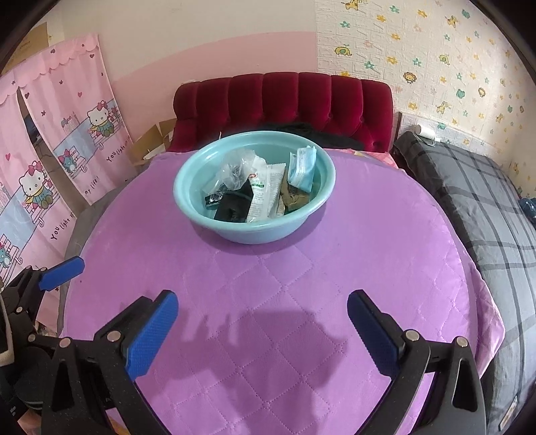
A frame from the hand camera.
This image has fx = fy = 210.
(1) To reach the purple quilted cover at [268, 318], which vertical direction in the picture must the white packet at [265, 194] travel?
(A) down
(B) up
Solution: A
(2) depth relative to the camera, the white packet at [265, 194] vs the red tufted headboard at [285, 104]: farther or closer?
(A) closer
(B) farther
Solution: A
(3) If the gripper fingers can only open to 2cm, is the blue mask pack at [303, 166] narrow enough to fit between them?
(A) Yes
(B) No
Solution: B
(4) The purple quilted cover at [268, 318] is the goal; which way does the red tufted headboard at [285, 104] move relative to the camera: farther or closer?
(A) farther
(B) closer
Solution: B
